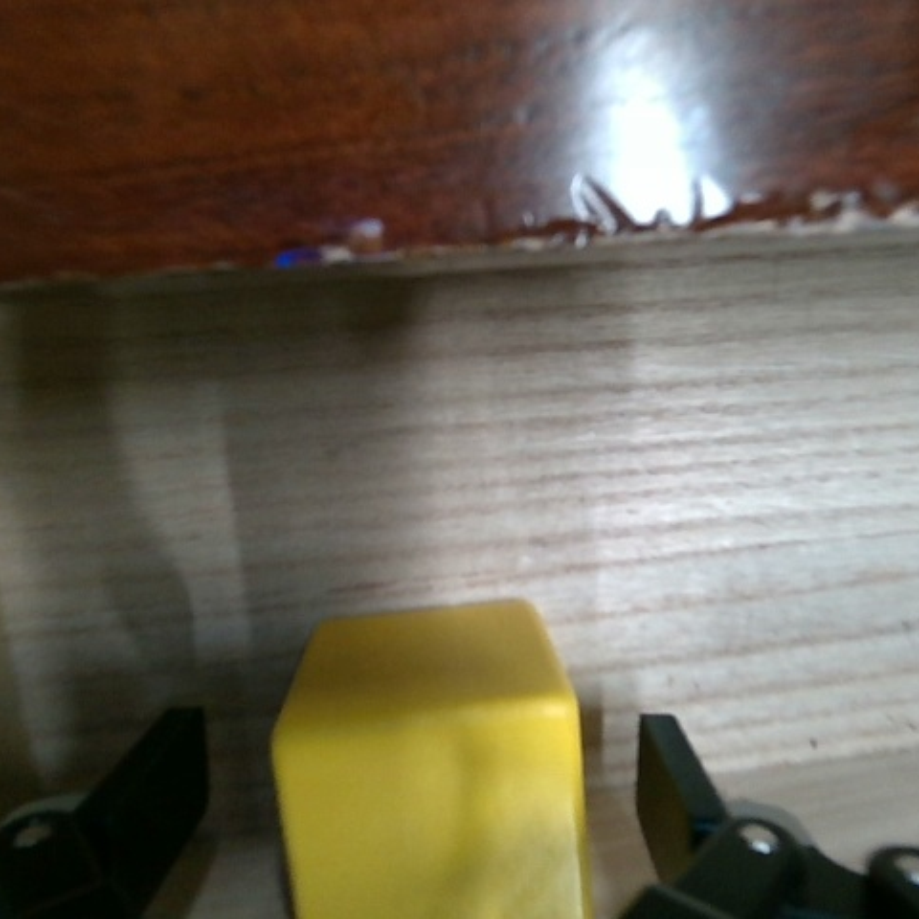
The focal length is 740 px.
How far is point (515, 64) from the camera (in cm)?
7.0
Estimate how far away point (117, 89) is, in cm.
6.8
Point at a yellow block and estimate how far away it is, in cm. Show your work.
Position in the image: (427, 764)
Opposite edges: (275, 776), (581, 757)
Apparent size = √((581 − 275)² + (776 − 757)²) = 307 px
Actual size ≈ 4.9 cm
Depth = focal length × actual size / apparent size = 740 × 4.9 / 307 = 11.8 cm
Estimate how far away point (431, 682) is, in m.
0.128
